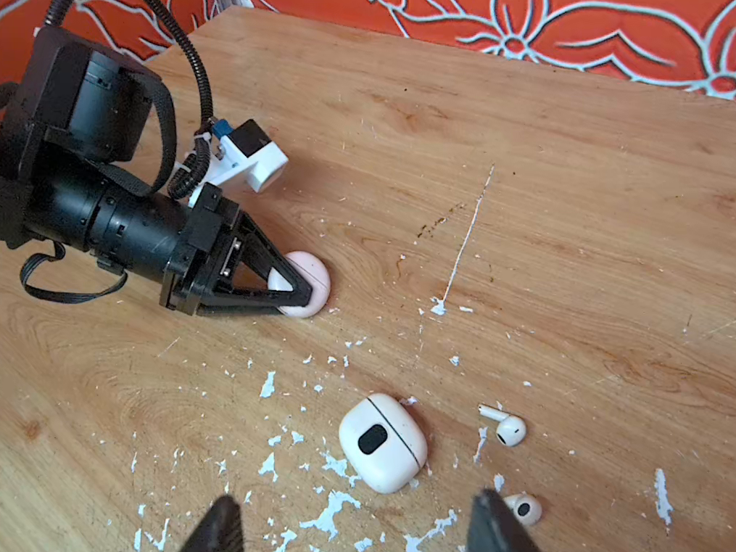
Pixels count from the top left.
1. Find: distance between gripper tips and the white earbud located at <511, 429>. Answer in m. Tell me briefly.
The white earbud located at <511, 429> is located 0.240 metres from the end effector's fingertips.
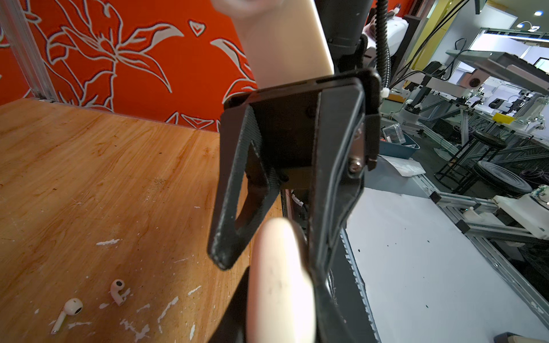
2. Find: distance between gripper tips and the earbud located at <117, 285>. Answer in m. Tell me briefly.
The earbud located at <117, 285> is located 0.290 metres from the end effector's fingertips.
